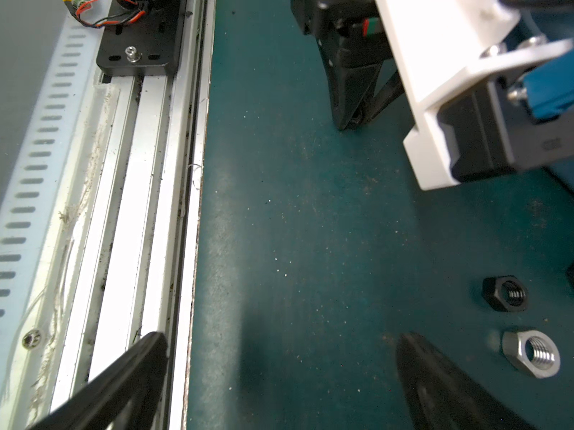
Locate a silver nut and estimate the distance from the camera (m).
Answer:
(532, 353), 0.168 m

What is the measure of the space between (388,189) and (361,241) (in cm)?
4.9

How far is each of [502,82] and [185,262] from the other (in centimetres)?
18.5

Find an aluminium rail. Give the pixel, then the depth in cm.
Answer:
(149, 186), 18.6 cm

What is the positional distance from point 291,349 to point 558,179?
255mm

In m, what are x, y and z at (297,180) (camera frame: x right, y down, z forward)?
(0.009, -0.026, 0.199)

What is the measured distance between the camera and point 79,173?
187 millimetres

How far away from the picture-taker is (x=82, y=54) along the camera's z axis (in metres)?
0.225

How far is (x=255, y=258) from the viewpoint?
17.7 cm

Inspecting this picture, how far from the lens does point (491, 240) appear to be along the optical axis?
193mm

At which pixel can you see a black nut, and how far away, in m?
(505,292), 0.177 m

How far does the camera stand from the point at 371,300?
0.568ft

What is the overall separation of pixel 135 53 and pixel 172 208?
0.459 ft

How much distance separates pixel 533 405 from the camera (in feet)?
0.525

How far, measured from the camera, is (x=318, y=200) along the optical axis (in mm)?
194

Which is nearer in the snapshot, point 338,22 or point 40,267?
point 338,22

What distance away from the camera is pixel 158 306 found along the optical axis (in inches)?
6.33

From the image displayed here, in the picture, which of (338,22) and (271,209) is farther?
(271,209)

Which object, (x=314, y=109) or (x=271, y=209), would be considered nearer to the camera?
(x=271, y=209)

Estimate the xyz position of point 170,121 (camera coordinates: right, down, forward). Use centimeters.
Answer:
(-10.3, -7.7, 20.7)
